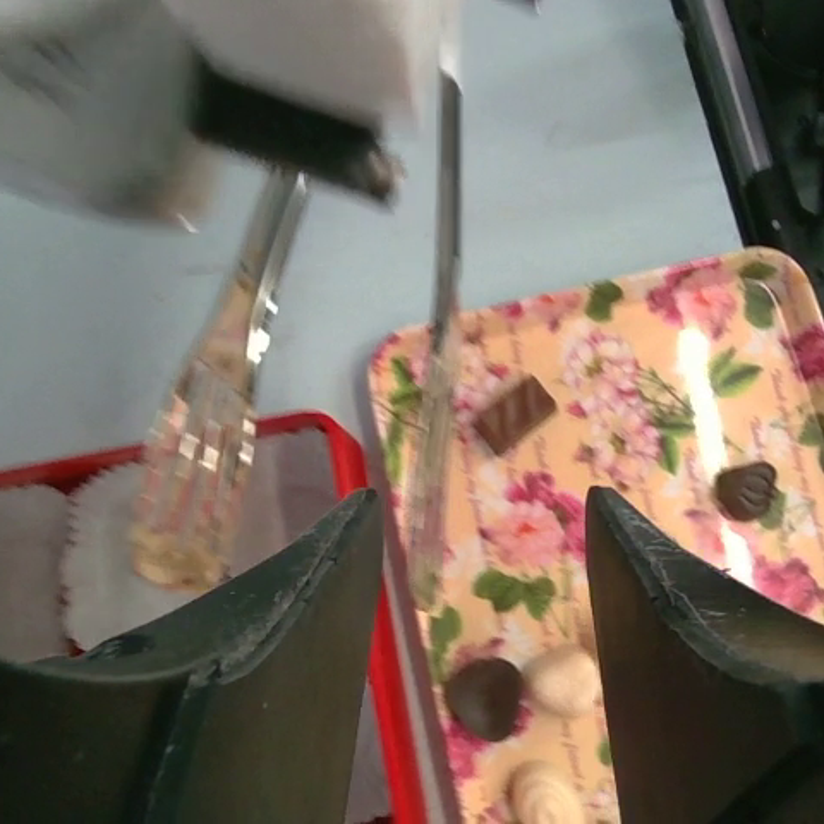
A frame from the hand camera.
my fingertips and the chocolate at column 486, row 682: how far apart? 18.4 cm in a straight line.
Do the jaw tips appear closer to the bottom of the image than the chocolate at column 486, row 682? No.
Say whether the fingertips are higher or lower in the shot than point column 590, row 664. The fingertips are higher in the shot.
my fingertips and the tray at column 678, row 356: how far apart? 23.1 cm in a straight line.
